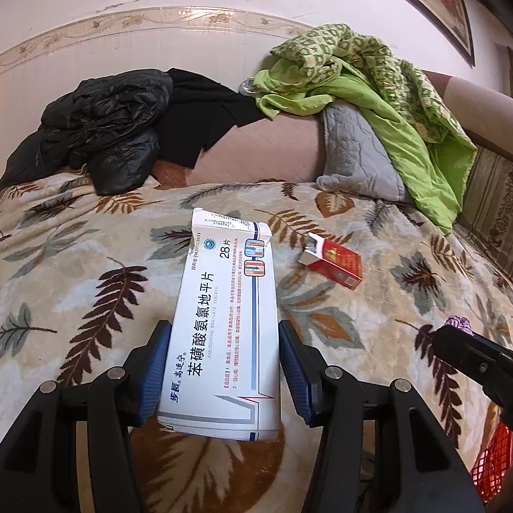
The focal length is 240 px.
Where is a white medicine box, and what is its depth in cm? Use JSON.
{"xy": [227, 336], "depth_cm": 10.6}
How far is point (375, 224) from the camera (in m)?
0.450
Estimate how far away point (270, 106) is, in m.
0.579
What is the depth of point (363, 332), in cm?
23.1
